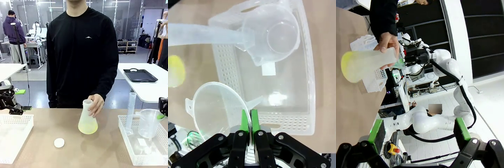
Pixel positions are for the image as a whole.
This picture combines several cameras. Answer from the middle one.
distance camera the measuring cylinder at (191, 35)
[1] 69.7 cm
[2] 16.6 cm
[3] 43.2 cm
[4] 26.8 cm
[2] 16.6 cm
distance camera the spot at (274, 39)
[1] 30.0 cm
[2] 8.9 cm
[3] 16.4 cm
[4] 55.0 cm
[1] 30.0 cm
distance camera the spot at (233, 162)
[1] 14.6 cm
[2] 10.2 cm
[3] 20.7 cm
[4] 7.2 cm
[4] 7.2 cm
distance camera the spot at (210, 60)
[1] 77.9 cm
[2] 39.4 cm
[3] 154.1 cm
[2] 39.4 cm
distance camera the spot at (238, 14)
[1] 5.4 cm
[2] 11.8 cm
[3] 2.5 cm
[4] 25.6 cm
[4] 25.6 cm
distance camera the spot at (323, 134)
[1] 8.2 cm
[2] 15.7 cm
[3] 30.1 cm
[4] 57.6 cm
[3] 30.1 cm
